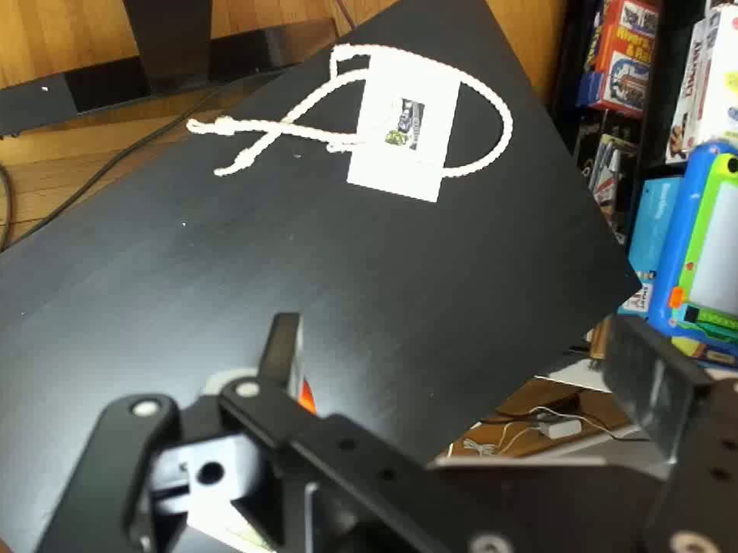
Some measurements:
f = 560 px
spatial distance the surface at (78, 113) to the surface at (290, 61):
19.0 inches.
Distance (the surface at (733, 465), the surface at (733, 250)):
39.7 inches.
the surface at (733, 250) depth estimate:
37.1 inches.
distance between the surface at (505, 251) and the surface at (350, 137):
10.9 inches.
